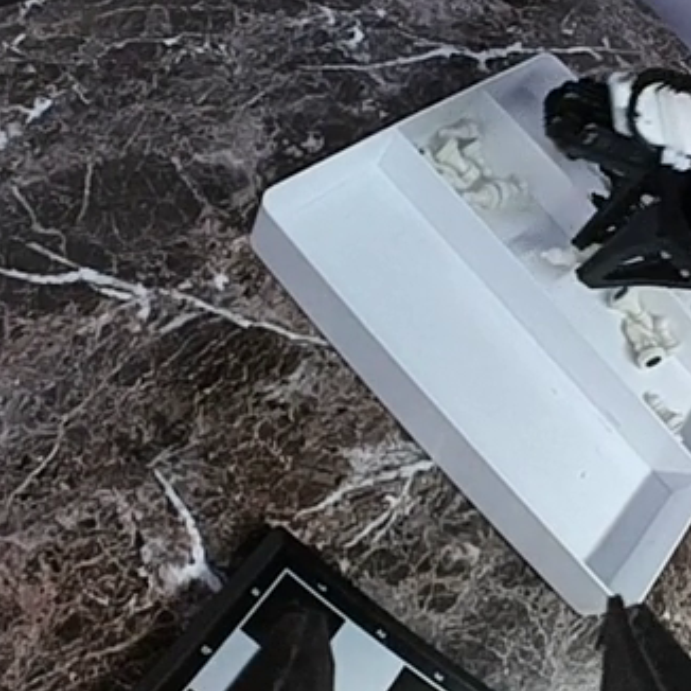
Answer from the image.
Q: Please estimate how far the white tray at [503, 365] lies ahead of the gripper tips along its pointing axis.
A: 269mm
Q: Do you need to move left to be aligned with the white tray? True or false?
A: false
